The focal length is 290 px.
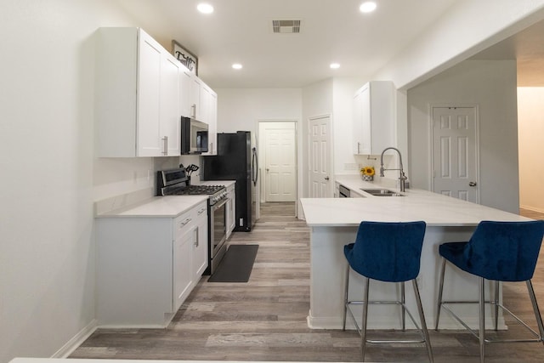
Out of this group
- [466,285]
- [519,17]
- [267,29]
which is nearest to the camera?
[519,17]

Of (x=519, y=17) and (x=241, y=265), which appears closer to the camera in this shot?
(x=519, y=17)

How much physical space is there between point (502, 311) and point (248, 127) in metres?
4.92

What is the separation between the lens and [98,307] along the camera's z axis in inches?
89.4

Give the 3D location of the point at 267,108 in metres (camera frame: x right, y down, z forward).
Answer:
(-0.10, -1.51, 6.04)

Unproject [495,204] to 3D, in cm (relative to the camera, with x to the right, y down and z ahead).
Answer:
(321, 33, 421)

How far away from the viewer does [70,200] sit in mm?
2020

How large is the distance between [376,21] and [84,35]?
2.71 meters

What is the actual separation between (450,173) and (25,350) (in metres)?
4.93

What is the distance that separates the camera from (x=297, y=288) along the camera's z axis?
2955 millimetres

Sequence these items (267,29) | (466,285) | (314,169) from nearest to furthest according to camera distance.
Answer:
(466,285), (267,29), (314,169)

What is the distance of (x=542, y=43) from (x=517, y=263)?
328 cm

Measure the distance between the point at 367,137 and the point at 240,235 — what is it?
8.56 feet

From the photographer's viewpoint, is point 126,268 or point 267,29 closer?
point 126,268

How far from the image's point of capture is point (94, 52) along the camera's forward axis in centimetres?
227

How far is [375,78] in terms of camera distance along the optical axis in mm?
4957

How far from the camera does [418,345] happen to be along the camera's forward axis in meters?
2.08

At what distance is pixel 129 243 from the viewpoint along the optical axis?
89.0 inches

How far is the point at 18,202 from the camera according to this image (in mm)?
1611

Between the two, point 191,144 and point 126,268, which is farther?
point 191,144

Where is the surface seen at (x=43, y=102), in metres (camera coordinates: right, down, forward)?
(-1.39, -0.48, 1.78)

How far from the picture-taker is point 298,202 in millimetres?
6254

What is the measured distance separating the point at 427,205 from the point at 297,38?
238 cm
